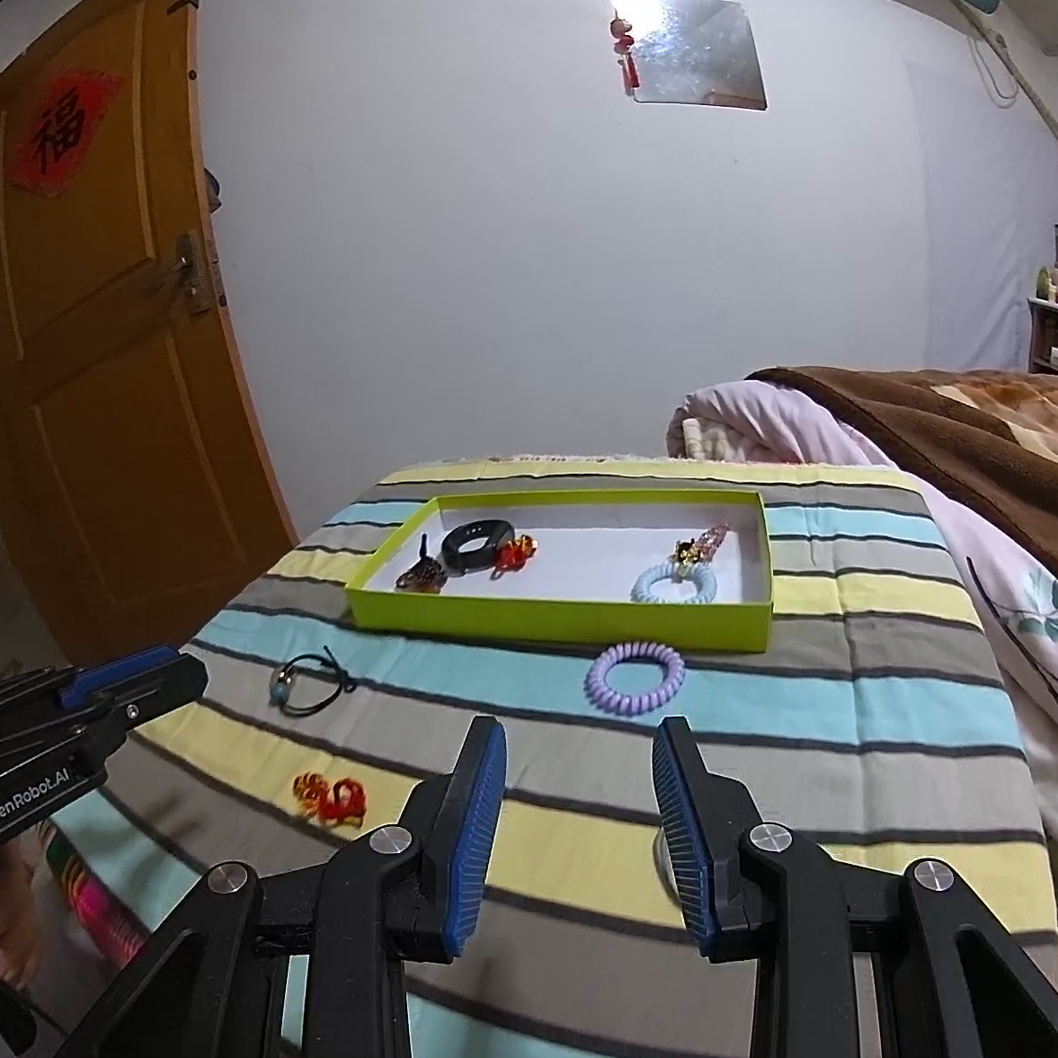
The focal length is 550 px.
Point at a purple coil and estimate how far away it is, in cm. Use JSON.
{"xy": [631, 651], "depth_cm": 31.2}
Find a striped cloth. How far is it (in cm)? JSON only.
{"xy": [581, 1028], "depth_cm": 15.0}
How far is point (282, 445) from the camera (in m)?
1.309
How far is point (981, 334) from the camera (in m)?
1.463
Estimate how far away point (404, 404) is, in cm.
132.1
